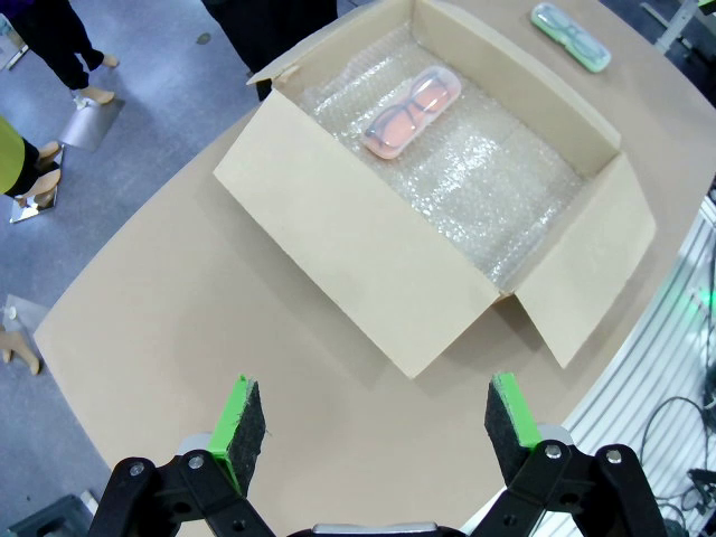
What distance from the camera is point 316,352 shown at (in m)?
0.468

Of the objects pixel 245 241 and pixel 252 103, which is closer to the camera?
pixel 245 241

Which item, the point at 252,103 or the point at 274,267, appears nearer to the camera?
the point at 274,267

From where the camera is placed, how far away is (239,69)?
5.389 ft

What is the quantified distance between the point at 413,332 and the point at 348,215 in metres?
0.136

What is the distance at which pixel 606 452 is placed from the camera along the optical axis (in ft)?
0.285

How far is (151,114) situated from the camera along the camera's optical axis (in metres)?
1.604

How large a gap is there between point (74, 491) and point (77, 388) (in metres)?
1.340

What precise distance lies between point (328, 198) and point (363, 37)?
0.260 m

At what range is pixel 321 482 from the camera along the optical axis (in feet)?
1.422

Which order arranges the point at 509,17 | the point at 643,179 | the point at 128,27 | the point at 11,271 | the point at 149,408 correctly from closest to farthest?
the point at 149,408 < the point at 643,179 < the point at 509,17 < the point at 11,271 < the point at 128,27

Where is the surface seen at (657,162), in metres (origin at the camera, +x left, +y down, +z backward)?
(-0.490, -0.183, -0.518)

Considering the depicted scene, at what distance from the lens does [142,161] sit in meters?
1.547

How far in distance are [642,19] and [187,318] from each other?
2.855m

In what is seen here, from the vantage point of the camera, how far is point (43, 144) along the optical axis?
1.598 metres

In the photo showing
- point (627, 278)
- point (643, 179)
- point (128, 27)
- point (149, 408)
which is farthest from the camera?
point (128, 27)

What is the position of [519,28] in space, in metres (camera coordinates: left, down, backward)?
(-0.283, -0.430, -0.578)

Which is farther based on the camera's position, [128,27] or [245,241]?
[128,27]

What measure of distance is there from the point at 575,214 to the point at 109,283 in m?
0.601

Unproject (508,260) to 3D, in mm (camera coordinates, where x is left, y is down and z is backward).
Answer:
(-184, -18, -472)

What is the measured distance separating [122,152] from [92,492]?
1478 millimetres

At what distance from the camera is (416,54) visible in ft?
1.793

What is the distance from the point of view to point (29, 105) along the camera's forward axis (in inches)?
65.86
